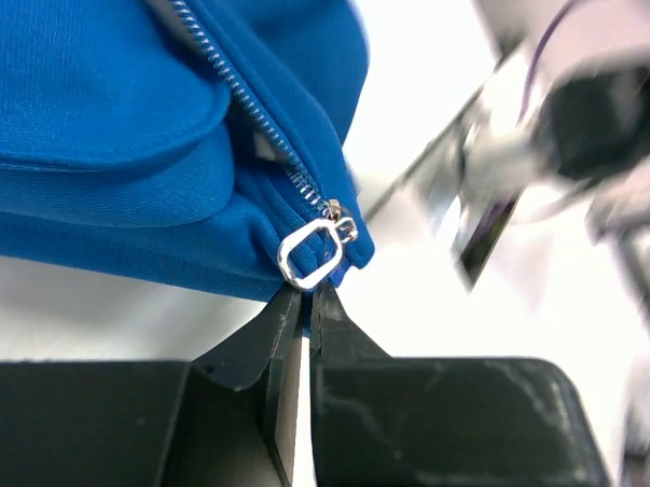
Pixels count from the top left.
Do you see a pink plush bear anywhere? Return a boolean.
False
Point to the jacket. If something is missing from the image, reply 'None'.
column 107, row 121
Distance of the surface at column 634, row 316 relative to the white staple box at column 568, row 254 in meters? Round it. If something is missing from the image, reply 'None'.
None
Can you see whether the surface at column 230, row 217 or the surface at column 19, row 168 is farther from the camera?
The surface at column 230, row 217.
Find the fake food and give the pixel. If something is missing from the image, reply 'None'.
None
